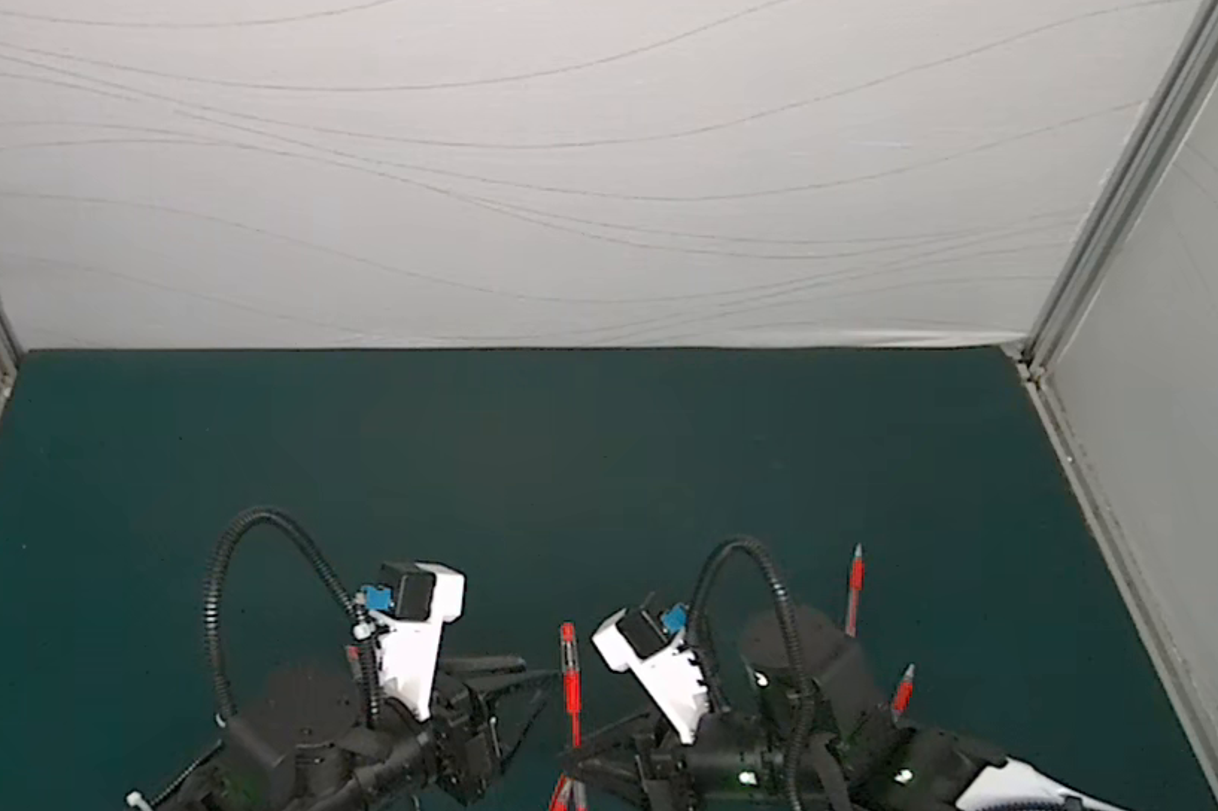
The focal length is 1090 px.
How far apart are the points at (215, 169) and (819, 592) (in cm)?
71.8
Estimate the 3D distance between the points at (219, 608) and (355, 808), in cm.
16.9
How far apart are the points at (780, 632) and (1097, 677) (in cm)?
55.8
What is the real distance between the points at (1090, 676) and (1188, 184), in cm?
47.8
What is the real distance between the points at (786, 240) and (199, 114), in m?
0.620
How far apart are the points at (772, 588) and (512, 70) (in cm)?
60.4
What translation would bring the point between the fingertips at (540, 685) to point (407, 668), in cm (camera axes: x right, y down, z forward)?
-8.6, -2.6, -7.5
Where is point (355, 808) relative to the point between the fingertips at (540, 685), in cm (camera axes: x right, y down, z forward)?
-11.5, 5.3, -9.9
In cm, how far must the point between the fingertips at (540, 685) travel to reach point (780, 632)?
20.0
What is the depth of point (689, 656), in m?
0.715
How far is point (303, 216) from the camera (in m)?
1.119
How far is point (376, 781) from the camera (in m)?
0.655
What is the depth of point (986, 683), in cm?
98.1
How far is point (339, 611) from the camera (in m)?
0.662
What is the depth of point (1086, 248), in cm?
115.4
